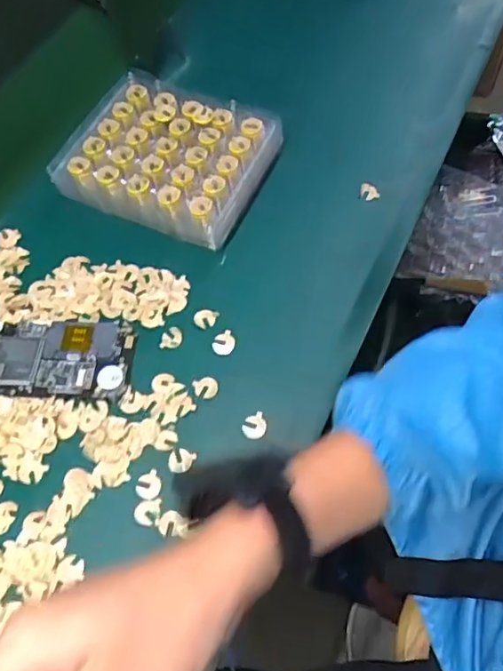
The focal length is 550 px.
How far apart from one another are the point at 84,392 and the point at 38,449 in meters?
0.053

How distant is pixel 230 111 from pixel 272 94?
15.6 centimetres

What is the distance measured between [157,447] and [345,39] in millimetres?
490

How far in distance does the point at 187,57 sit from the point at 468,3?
0.333 metres

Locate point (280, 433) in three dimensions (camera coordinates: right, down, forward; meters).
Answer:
(0.023, 0.074, 0.419)

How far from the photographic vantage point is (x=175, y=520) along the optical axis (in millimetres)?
394

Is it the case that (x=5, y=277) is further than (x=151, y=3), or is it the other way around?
(x=151, y=3)

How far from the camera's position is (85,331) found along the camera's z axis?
46.6 centimetres

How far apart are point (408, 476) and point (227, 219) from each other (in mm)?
276

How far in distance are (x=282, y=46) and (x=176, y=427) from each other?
431 mm

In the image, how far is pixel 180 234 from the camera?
0.496 m

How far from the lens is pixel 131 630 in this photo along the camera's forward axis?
258 mm

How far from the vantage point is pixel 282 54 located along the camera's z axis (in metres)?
0.605

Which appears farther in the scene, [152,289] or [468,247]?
[468,247]

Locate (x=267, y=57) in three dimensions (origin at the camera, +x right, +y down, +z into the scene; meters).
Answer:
(0.019, -0.309, 0.610)

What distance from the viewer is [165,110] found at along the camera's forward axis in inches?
20.73

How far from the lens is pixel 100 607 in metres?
0.265

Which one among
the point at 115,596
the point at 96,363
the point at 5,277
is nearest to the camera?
the point at 115,596

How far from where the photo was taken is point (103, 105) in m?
0.533

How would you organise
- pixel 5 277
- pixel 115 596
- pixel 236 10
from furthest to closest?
1. pixel 236 10
2. pixel 5 277
3. pixel 115 596

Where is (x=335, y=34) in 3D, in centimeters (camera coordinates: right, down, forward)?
(9.5, -33.7, 60.9)

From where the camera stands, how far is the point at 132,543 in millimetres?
394

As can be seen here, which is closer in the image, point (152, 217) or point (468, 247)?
point (152, 217)
